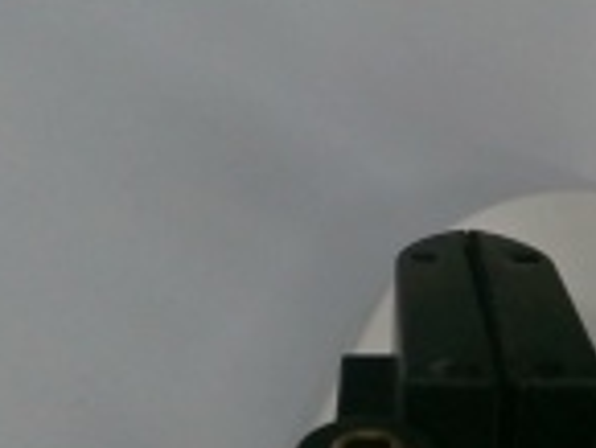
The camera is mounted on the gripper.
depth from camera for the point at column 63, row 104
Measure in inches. Close to 7.8 in.
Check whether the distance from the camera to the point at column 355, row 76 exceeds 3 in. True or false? true
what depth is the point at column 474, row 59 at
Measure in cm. It's roughly 21.6 cm from the lens.
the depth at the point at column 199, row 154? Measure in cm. The point at column 199, row 154 sits about 19.7 cm away.
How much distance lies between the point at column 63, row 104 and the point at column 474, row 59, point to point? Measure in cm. Roughly 9.6 cm in a straight line.
